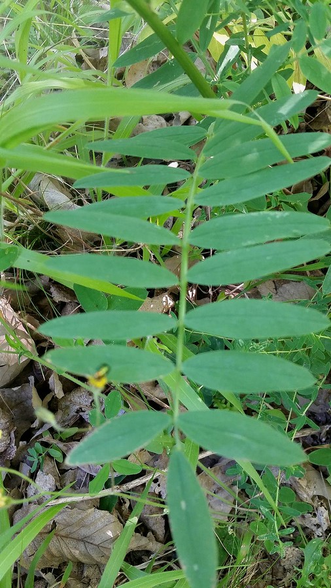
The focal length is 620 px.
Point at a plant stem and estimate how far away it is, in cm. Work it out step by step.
Location: (182, 284)
Endpoints: (177, 443), (201, 153)
Span in pixels = √((201 − 177)² + (443 − 153)²) = 291 px
Real span ≈ 11.0 cm
Depth = focal length × real span ÷ span in pixels = 620 × 11.0 ÷ 291 = 23.4 cm
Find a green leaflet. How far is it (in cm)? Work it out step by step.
Location: (109, 325)
Endpoints: (40, 327), (176, 322)
Span in pixels = √((176 − 40)² + (327 − 322)²) = 136 px
Real span ≈ 4.6 cm
Depth = focal length × real span ÷ span in pixels = 620 × 4.6 ÷ 136 = 21.0 cm
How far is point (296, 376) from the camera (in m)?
0.196
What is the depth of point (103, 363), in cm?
20.0
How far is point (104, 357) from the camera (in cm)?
20.2
